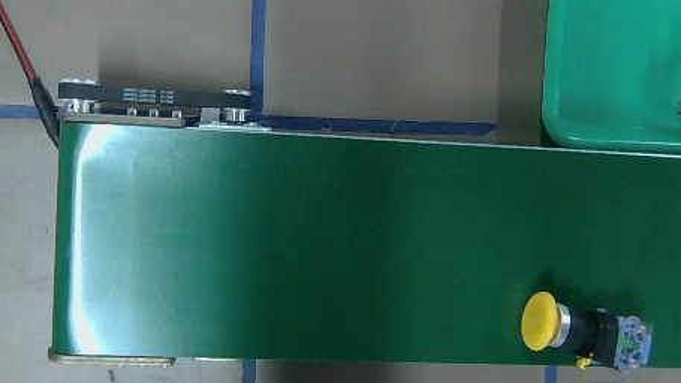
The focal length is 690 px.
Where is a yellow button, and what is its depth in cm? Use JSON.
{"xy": [541, 316], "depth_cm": 45.6}
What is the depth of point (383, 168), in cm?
45.4
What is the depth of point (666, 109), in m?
0.552
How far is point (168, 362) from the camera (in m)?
0.447
